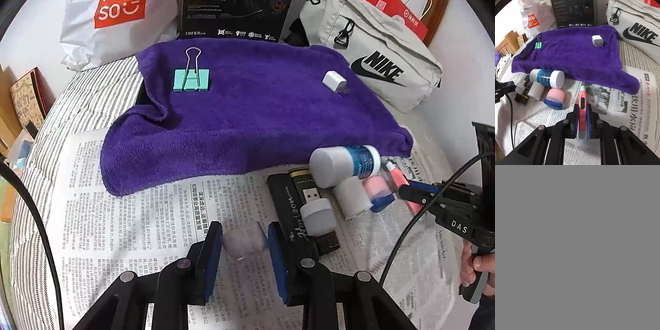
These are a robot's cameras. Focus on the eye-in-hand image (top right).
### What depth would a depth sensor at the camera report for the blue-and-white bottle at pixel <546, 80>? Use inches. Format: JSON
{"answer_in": 5.5}

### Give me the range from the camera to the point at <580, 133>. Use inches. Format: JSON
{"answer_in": 3.5}

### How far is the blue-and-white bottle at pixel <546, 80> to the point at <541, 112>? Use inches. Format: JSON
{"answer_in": 2.6}

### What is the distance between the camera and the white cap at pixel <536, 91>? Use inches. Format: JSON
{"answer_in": 5.4}

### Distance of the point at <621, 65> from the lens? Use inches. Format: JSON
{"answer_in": 4.8}

